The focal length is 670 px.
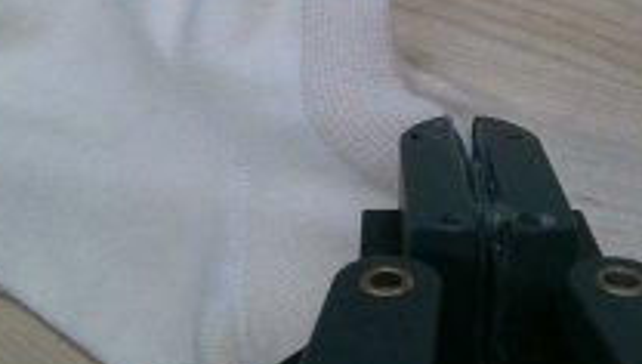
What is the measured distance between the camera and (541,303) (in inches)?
2.93

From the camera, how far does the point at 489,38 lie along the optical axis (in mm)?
138

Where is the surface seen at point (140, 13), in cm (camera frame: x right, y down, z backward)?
(-4.4, -4.1, -16.8)

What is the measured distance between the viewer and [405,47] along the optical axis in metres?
0.14

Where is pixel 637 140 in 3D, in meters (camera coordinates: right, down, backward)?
(0.059, -0.008, -0.118)

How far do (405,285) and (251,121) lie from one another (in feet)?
0.22

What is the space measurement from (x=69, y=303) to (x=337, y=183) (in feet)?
0.19

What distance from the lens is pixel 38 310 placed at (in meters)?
0.14

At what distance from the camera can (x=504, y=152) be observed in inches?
3.49

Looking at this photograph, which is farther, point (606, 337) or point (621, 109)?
point (621, 109)

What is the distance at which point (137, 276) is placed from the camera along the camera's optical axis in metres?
0.13

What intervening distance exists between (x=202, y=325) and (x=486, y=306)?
51 mm

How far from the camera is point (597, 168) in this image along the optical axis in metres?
0.12

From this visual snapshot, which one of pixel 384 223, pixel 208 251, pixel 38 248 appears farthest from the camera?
pixel 38 248

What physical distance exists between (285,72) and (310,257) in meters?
0.04

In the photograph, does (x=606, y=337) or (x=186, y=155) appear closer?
(x=606, y=337)

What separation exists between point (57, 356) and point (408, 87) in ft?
0.28

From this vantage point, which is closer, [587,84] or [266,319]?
[266,319]

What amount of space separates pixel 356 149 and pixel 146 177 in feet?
0.17

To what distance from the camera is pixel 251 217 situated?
4.68 inches

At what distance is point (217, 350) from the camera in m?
0.11

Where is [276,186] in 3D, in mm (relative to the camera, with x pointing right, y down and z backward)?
(-7, 1, -120)

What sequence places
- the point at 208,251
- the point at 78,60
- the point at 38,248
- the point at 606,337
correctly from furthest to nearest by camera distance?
the point at 78,60 → the point at 38,248 → the point at 208,251 → the point at 606,337
